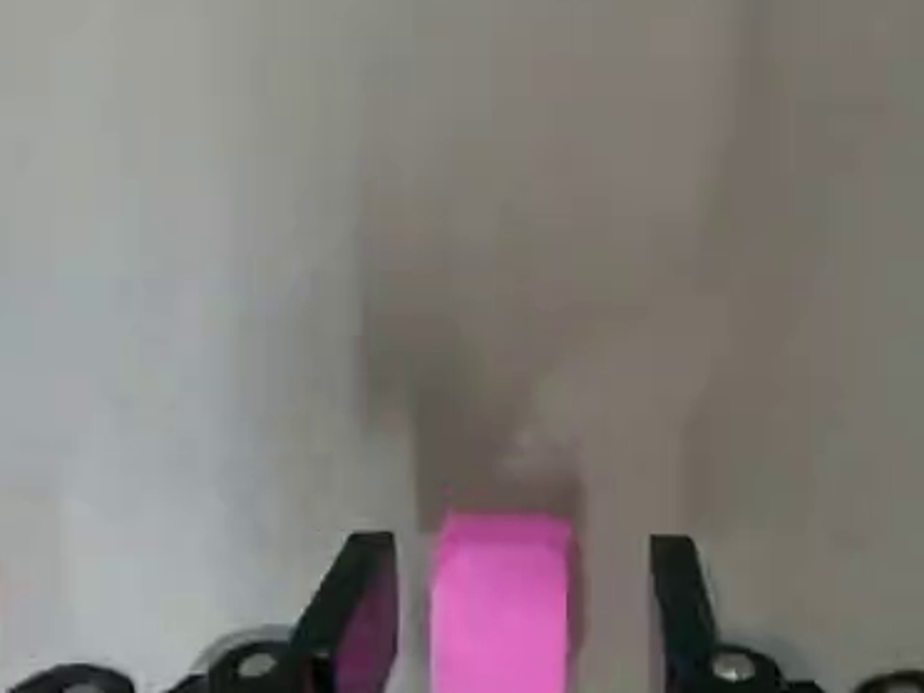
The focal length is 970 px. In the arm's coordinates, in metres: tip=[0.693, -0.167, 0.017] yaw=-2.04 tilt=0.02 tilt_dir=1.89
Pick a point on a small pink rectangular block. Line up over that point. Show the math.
Small pink rectangular block: pixel (498, 617)
Going straight down, the gripper lands at: (528, 559)
Gap right in the image ≈ -0.005 m
Gap up in the image ≈ -0.010 m
Image right, in the arm's axes = (cos(yaw), sin(yaw)) = (cos(-2.04), sin(-2.04)) = (-0.452, -0.892)
Image up, in the arm's axes = (-sin(yaw), cos(yaw)) = (0.892, -0.452)
Move = gap right × image right + gap up × image up = -0.005 × (-0.452, -0.892) + (-0.010) × (0.892, -0.452) = (-0.007, 0.009) m
Goal = tip + move = (0.693, -0.167) + (-0.007, 0.009) = (0.686, -0.158) m
Length of the move = √((-0.007)² + 0.009²) = 0.011 m
Lined up to begin with (within 0.02 m)? 0.011 < 0.02, so yes
